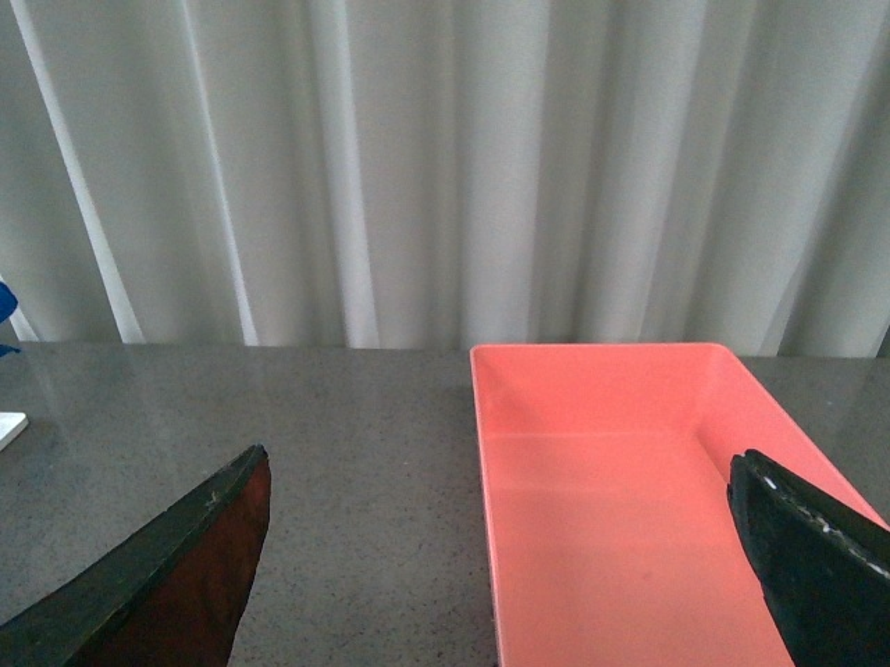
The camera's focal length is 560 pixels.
Operator: distance left right from fingers to the bin near (626,487)?
A) 15.4cm to the left
B) 15.4cm to the right
Robot: B)
Operator: How far forward must the end effector still travel before its fingertips draw even with the bin near (626,487)?
A) 50.8cm
B) 28.9cm
Robot: B)
Operator: To have my jaws aim straight at the bin near (626,487), which way in my camera view: up or down?
A) down
B) up
Robot: A)
